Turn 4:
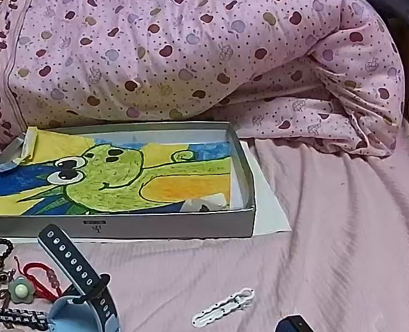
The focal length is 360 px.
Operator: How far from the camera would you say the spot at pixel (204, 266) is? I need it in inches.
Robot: About 12.6 inches.
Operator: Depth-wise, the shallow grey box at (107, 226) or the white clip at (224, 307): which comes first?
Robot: It looks like the white clip is nearer.
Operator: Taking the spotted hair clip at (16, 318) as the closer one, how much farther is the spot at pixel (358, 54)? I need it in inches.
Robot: Close to 9.8 inches.
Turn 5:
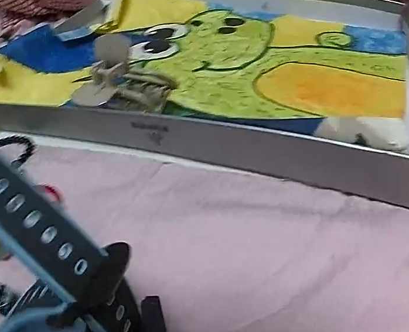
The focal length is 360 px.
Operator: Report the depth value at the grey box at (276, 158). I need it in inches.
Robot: The grey box at (276, 158) sits about 7.0 inches away.
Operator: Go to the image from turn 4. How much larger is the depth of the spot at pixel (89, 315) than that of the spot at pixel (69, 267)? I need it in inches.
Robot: Depth difference is 1.5 inches.
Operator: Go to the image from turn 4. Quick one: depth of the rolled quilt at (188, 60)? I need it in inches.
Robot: 19.4 inches.
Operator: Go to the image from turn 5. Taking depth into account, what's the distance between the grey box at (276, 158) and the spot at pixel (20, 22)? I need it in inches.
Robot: It's about 19.3 inches.
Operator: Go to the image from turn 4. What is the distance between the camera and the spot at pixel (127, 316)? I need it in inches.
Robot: About 10.4 inches from the camera.
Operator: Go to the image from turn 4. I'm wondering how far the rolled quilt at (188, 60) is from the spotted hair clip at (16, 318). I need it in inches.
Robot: About 15.5 inches apart.
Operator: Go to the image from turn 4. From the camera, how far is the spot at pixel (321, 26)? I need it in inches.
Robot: It's roughly 19.0 inches from the lens.
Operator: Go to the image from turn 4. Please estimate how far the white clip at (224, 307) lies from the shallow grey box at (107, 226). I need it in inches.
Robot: My estimate is 5.8 inches.
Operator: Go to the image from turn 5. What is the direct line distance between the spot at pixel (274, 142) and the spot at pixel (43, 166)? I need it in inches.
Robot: They're about 5.7 inches apart.
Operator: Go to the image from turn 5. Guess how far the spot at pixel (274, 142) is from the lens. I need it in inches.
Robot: I'd estimate 6.7 inches.
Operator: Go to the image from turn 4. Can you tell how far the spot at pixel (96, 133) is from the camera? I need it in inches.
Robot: The camera is 22.1 inches from the spot at pixel (96, 133).
